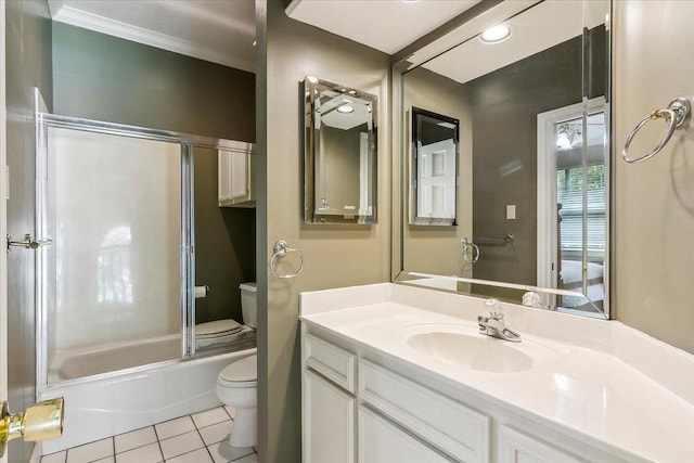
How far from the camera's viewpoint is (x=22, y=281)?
158 cm

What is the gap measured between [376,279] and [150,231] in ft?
6.61

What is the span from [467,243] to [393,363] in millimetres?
738

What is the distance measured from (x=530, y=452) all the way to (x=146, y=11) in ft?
9.66

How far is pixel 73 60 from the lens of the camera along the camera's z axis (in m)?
2.30

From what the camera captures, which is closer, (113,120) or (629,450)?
(629,450)

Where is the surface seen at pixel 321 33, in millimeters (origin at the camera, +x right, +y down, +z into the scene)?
(-122, -948, 1666)

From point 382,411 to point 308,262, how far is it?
0.72 metres

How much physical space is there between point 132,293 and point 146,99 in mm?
1496

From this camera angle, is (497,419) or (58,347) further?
(58,347)

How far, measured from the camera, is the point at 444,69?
172 centimetres

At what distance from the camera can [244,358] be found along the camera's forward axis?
2359 millimetres

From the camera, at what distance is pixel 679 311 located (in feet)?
2.72

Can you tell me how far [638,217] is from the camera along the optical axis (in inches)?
39.0

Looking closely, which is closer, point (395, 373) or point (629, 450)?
point (629, 450)

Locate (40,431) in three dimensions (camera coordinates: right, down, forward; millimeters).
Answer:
(-408, 266, 465)

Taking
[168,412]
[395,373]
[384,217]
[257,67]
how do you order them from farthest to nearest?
[168,412], [384,217], [257,67], [395,373]

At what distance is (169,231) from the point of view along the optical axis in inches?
113

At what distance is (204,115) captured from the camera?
9.09ft

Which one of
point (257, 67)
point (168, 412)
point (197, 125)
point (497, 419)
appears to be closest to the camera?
point (497, 419)

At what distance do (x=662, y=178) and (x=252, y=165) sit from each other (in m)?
2.44

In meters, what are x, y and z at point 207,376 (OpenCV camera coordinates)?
(-0.97, 1.01, 2.42)

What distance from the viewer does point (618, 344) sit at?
1.05 metres
